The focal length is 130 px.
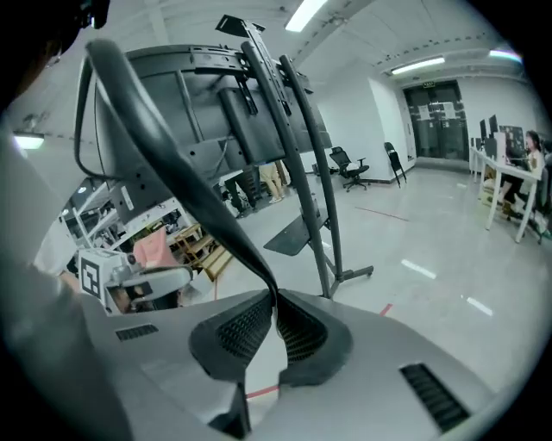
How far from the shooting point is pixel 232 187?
229.0 centimetres

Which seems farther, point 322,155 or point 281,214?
point 281,214

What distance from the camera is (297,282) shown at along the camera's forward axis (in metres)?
1.17

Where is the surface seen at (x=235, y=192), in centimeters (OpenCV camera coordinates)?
(-77.4, -60.6, 234.8)

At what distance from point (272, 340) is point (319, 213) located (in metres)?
0.97

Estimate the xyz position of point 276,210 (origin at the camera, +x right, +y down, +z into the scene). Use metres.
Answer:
(0.005, -0.296, 2.716)

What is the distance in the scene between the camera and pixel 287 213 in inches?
108.94

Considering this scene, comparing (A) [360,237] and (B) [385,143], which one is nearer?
(A) [360,237]

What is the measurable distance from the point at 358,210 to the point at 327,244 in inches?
37.70

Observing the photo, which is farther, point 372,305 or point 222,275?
point 222,275

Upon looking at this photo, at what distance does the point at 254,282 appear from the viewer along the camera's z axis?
1.32 m

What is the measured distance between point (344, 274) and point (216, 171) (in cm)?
102.5

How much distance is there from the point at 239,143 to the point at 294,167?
0.21 metres

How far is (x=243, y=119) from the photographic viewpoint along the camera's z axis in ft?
1.22

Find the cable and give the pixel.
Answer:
(172, 163)

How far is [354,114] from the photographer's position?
2177 mm

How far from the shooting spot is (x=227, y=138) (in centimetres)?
36.9

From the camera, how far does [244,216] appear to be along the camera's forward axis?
2.52 meters
